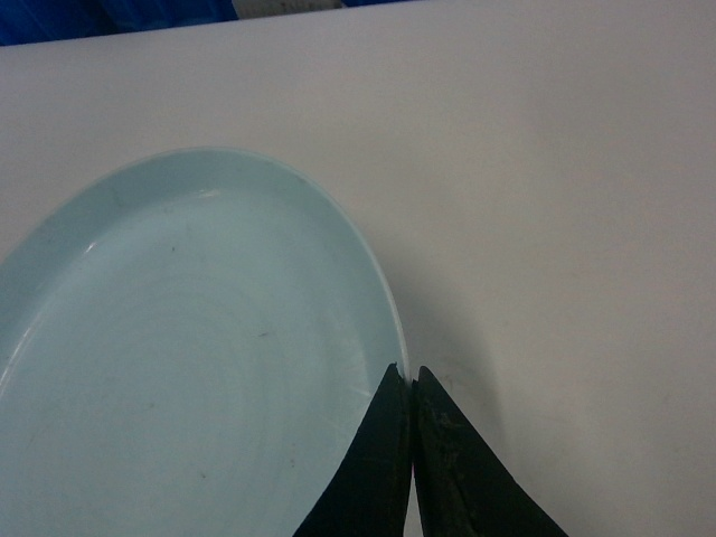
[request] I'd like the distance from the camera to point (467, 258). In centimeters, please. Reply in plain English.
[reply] 19 cm.
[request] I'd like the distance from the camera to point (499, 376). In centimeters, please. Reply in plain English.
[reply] 16 cm.
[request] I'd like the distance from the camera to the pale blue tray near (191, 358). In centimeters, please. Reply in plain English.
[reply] 15 cm.
